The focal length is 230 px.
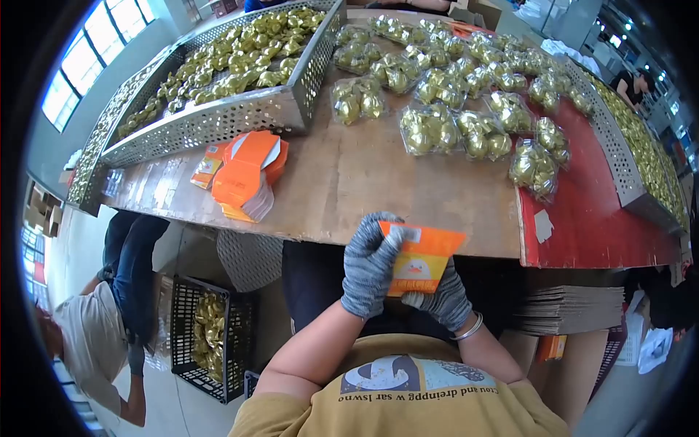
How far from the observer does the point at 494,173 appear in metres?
0.429

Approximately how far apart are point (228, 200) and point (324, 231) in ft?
0.644

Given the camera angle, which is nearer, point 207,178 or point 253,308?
point 207,178

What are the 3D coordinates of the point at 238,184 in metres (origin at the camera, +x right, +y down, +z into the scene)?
(-0.243, -0.072, 0.375)

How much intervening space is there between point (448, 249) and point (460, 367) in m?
0.168

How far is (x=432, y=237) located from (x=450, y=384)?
0.193 metres

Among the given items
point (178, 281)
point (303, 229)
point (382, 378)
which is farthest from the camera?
point (178, 281)

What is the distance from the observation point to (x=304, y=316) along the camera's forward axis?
1.448ft

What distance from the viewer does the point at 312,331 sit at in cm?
28.6

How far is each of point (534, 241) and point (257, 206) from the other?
1.828ft

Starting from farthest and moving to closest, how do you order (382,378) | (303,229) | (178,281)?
1. (178,281)
2. (303,229)
3. (382,378)

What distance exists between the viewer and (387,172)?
0.431 metres

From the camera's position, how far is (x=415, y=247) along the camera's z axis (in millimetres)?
283

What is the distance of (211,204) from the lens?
423 mm

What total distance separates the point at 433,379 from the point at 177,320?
92.1 centimetres

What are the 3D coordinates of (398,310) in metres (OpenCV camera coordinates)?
(0.075, 0.206, 0.495)

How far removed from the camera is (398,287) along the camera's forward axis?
0.312 m

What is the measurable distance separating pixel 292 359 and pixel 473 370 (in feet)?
0.856

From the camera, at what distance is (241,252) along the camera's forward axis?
0.827 metres

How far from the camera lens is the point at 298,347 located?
28.4 centimetres

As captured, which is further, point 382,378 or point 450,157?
point 450,157

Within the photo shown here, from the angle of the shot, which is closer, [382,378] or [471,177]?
[382,378]

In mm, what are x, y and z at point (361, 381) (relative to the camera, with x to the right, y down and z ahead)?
(-6, 191, 222)
